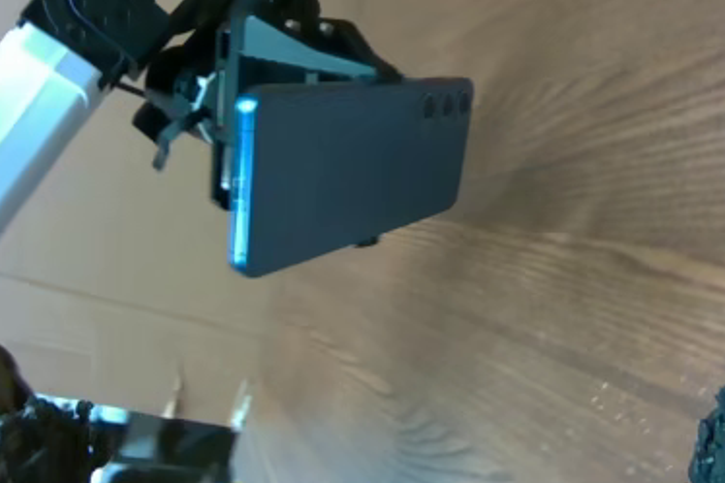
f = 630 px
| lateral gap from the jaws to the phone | left by 2.2 cm |
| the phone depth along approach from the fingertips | 18.7 cm |
